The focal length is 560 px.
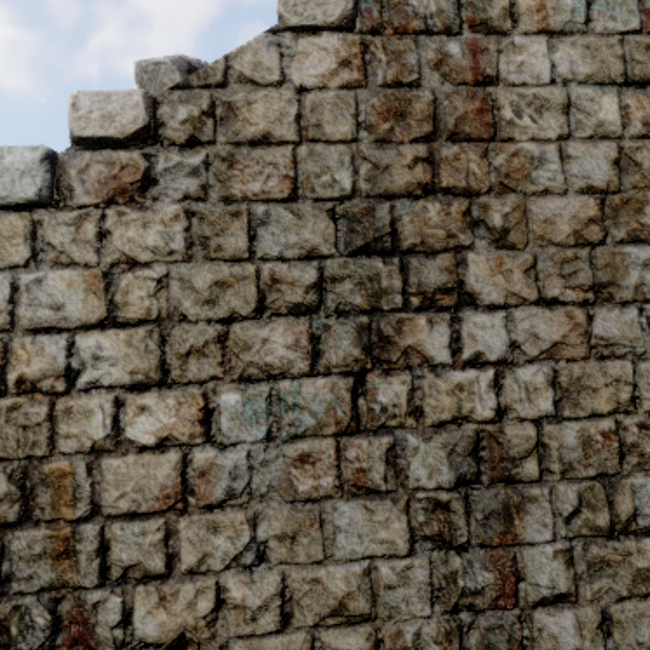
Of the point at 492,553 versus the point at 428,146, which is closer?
the point at 492,553

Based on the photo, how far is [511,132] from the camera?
4.51 meters

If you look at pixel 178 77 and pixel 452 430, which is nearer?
pixel 452 430

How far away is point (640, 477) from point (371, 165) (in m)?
3.37

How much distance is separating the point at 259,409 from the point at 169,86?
8.98 feet

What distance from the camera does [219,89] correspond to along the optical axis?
4677 mm

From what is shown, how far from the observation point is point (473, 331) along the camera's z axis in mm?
4425

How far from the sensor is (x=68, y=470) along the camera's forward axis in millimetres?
4515

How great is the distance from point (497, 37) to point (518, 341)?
8.66 feet

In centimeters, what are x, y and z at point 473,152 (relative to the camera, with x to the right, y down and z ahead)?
(126, -147, 452)

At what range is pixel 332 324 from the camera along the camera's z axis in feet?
14.7

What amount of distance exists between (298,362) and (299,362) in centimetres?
1

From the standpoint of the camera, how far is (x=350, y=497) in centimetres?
439

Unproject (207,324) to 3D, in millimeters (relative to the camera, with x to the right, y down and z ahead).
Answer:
(-880, -16, 4549)

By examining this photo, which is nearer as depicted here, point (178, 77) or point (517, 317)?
point (517, 317)

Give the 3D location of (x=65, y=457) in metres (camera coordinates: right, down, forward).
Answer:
(-1.88, 0.98, 4.53)

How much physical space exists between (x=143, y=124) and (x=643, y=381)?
456 centimetres

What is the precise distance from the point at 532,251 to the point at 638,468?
1.98 meters

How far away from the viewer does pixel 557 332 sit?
4.37m

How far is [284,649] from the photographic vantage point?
433 cm

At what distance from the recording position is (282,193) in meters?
4.59
